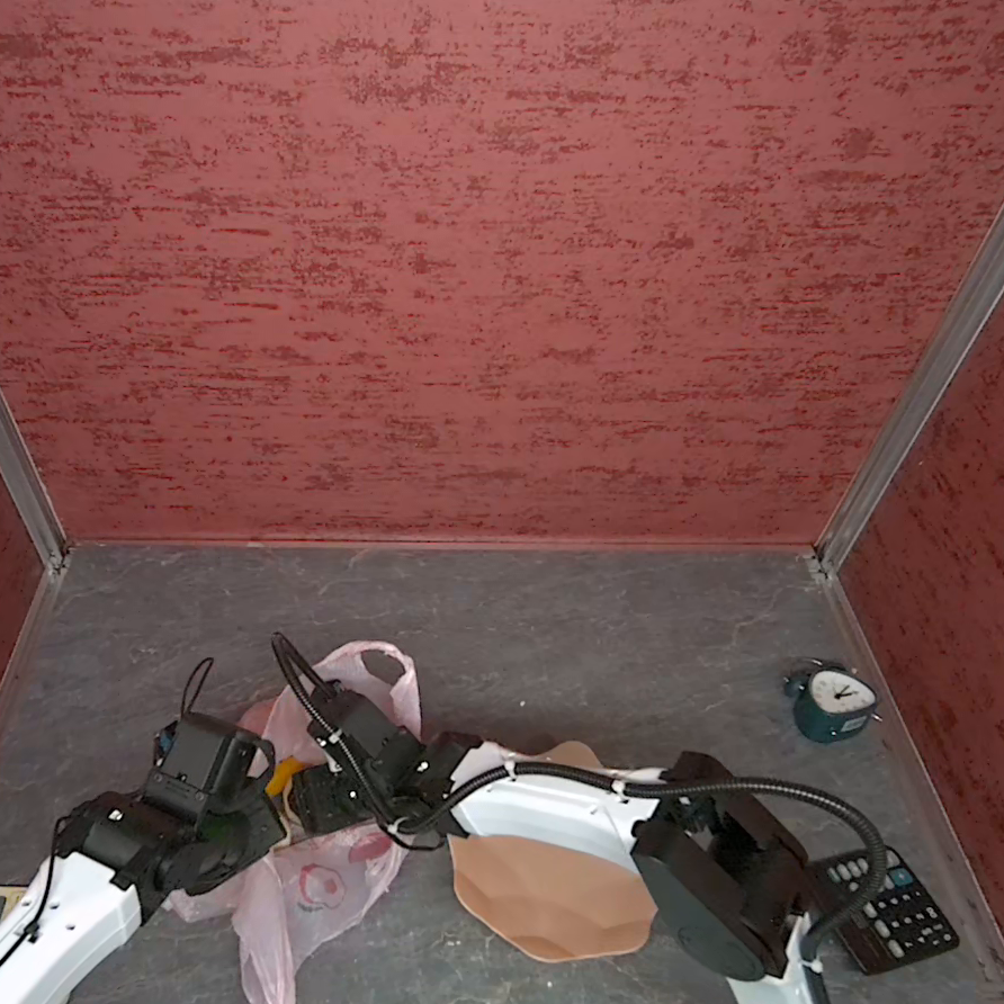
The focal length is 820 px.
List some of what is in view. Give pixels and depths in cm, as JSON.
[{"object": "small teal alarm clock", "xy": [833, 702], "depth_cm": 101.7}]
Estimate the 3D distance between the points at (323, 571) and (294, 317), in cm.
37.1
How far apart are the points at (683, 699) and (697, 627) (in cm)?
13.0
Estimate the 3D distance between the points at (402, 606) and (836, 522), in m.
0.670
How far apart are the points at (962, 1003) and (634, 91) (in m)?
0.975
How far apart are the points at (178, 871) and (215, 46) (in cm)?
73.8
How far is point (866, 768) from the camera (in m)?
1.015
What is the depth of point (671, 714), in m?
1.061
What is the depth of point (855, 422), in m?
1.107
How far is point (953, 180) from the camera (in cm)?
86.9
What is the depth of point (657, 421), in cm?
109.4
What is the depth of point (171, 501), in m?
1.214
